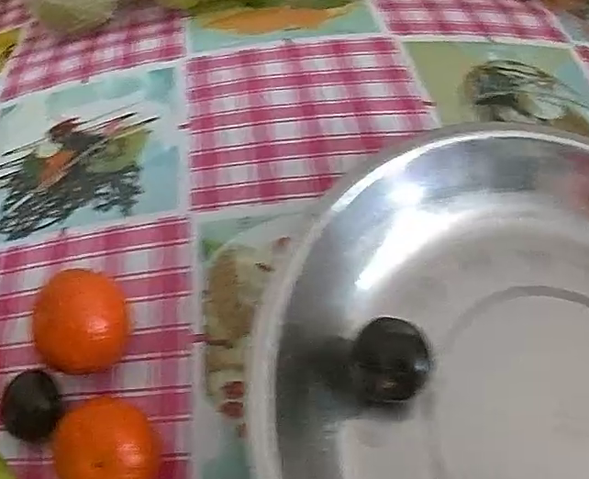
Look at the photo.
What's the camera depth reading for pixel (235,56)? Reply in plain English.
The distance from the camera to pixel (235,56) is 0.319 m.
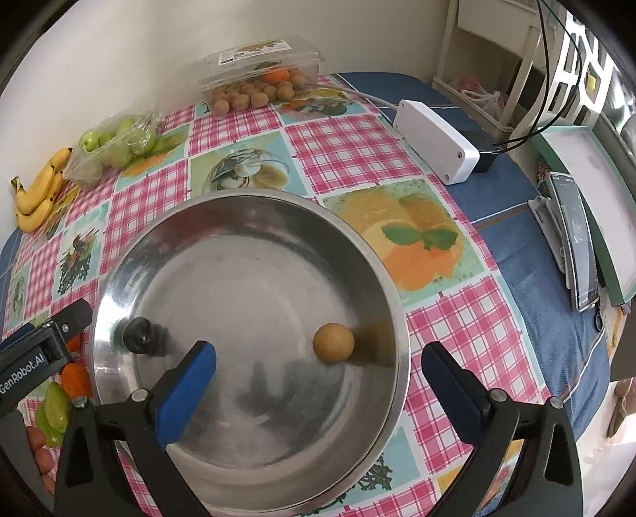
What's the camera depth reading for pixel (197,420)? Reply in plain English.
The distance from the camera to pixel (197,420) is 0.136 m.
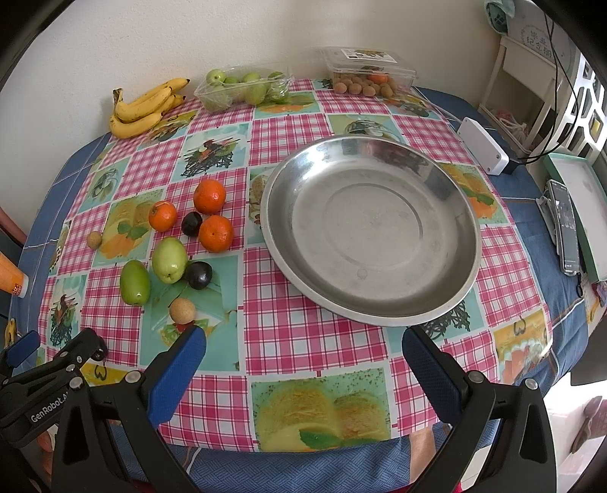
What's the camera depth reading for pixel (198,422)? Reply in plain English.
The distance from the camera to pixel (198,422) is 0.154 m.
